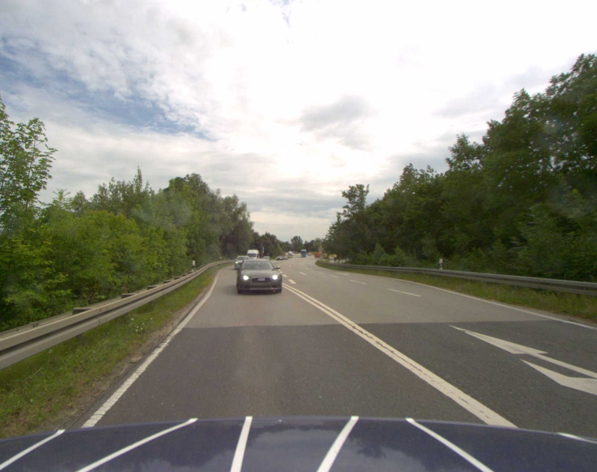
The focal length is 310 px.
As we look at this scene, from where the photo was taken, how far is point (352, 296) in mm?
12755

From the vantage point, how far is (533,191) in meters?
20.9

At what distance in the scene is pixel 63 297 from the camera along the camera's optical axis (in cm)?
648

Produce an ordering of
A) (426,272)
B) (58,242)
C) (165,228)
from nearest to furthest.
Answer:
1. (58,242)
2. (165,228)
3. (426,272)

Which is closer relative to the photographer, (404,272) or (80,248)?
(80,248)

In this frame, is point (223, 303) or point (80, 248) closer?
point (80, 248)

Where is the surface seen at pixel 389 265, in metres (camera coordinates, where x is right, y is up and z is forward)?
(7.76, -2.74, 29.57)

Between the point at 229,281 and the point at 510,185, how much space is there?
58.1 feet

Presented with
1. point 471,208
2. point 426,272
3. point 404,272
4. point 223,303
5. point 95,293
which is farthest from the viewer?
point 471,208

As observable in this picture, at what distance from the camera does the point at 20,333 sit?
16.6ft

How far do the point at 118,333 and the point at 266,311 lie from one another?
438 cm

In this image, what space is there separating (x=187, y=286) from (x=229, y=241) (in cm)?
5041

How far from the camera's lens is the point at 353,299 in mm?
11756

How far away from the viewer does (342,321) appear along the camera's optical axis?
7.82 metres

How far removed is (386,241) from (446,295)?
119 feet

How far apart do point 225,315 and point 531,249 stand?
1351 cm

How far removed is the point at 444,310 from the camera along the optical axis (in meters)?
9.65

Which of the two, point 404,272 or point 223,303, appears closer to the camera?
point 223,303

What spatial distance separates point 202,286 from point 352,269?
23059 mm

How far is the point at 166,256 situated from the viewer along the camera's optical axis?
16.5 meters

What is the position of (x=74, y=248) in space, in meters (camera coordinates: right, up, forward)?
(-4.81, -0.25, 6.00)

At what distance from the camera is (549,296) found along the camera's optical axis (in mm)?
10576

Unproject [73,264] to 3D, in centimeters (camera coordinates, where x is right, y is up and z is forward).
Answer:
(-578, -72, 715)
